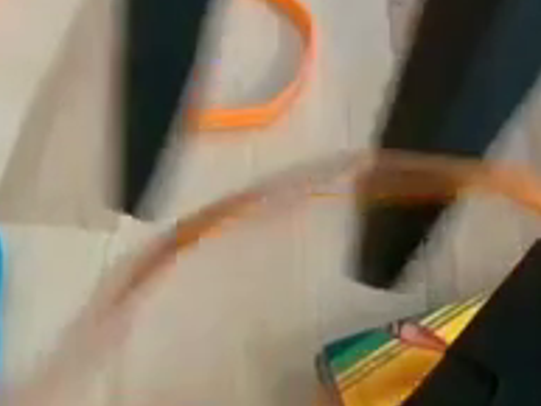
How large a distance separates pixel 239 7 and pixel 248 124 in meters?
0.049

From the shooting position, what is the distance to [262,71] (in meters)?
0.297

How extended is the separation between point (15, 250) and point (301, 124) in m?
0.087

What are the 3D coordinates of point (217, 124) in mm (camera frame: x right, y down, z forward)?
(-14, -24, 281)

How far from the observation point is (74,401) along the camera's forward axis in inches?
9.24

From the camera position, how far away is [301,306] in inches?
10.02

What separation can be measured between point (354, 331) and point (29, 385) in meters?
0.079

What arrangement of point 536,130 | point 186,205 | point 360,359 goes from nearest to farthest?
point 360,359
point 186,205
point 536,130

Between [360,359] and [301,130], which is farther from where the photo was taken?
[301,130]

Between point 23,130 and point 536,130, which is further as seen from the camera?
point 536,130

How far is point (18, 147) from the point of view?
270 mm

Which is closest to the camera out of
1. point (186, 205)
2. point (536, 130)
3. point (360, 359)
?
point (360, 359)

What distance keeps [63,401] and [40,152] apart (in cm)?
7.1

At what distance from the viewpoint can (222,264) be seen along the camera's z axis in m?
0.259

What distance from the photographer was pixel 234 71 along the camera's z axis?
29.6cm

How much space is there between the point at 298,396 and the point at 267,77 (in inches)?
4.13

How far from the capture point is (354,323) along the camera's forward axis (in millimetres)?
253

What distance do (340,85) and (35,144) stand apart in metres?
0.092

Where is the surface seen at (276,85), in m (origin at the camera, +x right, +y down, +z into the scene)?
(0.003, -0.037, 0.294)

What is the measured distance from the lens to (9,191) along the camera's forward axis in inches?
10.31

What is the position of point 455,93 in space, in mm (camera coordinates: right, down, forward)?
(22, -13, 108)

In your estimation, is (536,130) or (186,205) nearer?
(186,205)

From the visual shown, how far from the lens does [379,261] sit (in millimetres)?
113
